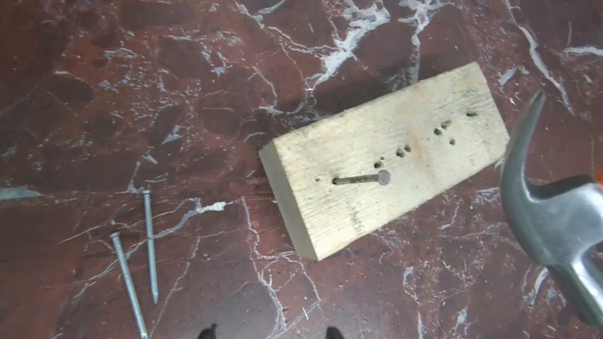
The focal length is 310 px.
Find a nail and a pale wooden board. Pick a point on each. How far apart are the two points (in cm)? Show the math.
Nail: at (115, 237), depth ~ 19.7 cm
Pale wooden board: at (329, 214), depth ~ 20.4 cm
Offset in the image plane ~ 13.8 cm
Depth offset = 20.4 - 19.7 = 0.7 cm
Distance = sqrt(offset in the image plane**2 + depth offset**2) = sqrt(13.8**2 + 0.7**2) = 13.8 cm
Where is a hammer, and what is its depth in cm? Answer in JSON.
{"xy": [564, 215], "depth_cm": 14.4}
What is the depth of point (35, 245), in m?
0.188
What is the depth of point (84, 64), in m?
0.213
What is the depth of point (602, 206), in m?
0.137
